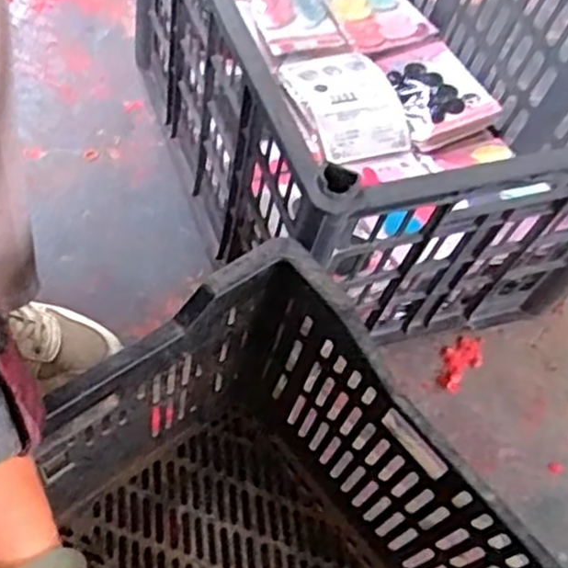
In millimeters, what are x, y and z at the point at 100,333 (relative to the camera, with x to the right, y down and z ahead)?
(-171, 46, 650)

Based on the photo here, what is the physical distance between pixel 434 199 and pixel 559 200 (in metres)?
0.131

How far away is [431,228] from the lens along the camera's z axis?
1.818 feet

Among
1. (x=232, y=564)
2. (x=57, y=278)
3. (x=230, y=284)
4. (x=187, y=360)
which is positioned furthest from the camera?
(x=57, y=278)

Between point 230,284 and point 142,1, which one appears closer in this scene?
point 230,284

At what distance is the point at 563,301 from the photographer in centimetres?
78.7

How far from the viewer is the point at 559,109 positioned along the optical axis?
711 millimetres

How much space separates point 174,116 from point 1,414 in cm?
57.7

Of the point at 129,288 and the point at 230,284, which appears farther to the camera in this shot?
the point at 129,288

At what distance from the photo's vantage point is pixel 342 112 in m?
0.725

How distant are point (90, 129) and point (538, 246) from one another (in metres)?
0.496

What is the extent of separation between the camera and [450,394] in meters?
0.722

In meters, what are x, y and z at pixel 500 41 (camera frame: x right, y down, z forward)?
(0.207, -0.237, 0.760)

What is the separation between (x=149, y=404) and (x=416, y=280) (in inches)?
9.97

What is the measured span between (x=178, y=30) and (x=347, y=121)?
0.630 ft

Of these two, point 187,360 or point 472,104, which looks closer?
point 187,360

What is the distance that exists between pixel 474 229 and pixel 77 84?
53.4 cm

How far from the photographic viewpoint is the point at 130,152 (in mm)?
822

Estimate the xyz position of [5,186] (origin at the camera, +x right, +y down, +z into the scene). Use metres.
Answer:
(-0.187, -0.065, 0.465)

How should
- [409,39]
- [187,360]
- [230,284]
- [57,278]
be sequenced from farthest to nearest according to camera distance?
[409,39], [57,278], [187,360], [230,284]

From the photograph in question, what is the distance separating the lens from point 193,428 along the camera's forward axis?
2.086ft

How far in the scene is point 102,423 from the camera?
1.600ft

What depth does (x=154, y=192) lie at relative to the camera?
794 mm
